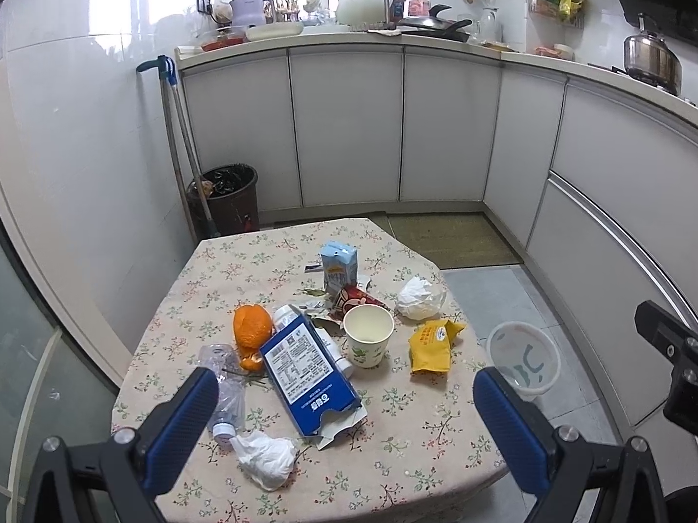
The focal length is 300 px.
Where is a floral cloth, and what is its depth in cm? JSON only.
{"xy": [407, 448], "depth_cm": 35.2}
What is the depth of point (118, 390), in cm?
39.1
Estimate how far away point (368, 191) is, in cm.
118.3
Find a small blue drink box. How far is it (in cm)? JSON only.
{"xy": [339, 264], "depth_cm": 46.8}
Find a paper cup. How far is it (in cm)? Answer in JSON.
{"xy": [368, 334], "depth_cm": 42.9}
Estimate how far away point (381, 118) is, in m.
0.973
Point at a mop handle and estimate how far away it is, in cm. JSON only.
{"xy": [185, 134], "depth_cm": 75.7}
